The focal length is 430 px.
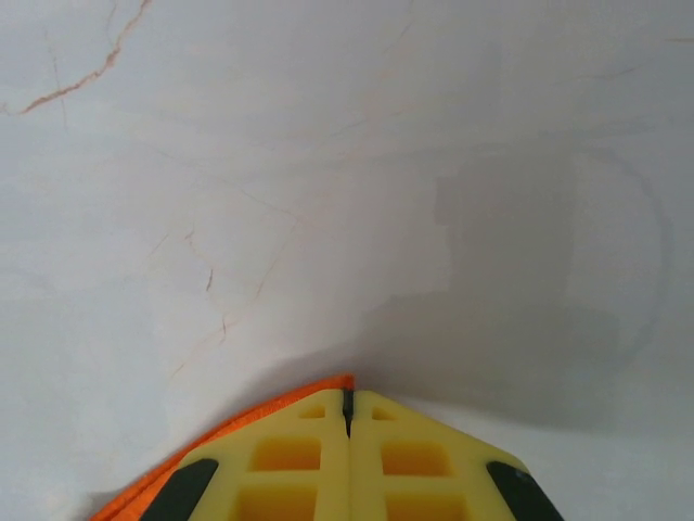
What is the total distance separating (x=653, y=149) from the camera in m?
0.079

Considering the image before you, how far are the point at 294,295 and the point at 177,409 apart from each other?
0.052 meters

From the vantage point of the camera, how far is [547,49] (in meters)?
0.083

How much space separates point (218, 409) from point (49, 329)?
0.065 m

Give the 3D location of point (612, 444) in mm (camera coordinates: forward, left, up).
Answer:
(87, -55, -38)

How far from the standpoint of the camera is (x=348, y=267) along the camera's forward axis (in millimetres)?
101

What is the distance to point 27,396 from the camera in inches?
5.58

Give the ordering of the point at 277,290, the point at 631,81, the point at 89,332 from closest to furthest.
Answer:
the point at 631,81
the point at 277,290
the point at 89,332

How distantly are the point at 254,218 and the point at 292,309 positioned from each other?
0.025 m

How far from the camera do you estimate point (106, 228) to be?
12.3 cm

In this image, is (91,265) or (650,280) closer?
(650,280)

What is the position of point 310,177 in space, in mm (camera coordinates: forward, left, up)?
(101, 8, 20)

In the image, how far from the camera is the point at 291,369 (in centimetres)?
10.9

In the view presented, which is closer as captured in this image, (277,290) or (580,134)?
(580,134)

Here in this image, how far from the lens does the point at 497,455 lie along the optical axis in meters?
0.065

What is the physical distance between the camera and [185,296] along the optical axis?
117mm

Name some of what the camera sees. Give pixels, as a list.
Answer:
- orange hem (260, 413)

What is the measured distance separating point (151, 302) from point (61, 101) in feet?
0.211
